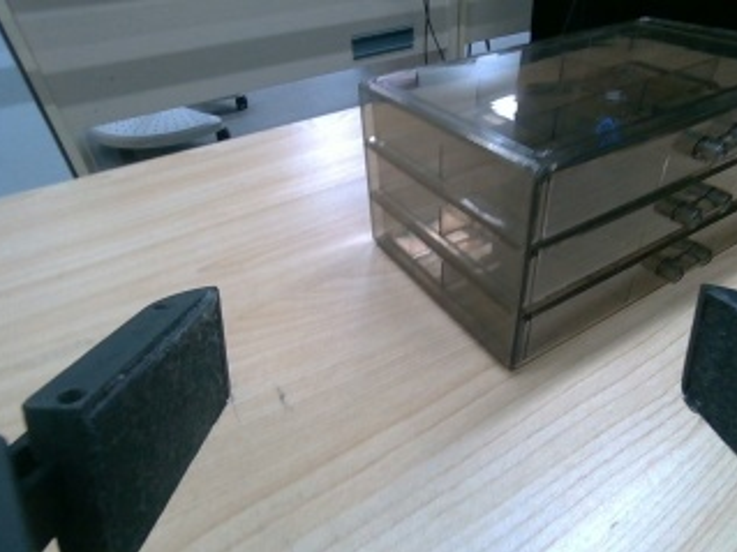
nearer of the surface at column 447, row 333 and the surface at column 213, row 112:
the surface at column 447, row 333
nearer of the surface at column 463, row 107 and the surface at column 77, row 310:
the surface at column 463, row 107
nearer of the surface at column 412, row 458 and the surface at column 232, row 211:
the surface at column 412, row 458
distance camera to the surface at column 687, row 148:
213 mm
est. distance the surface at column 687, row 148 to the surface at column 232, row 211:
393 mm
distance between the surface at column 463, row 107 and the surface at column 412, row 458:
199 mm
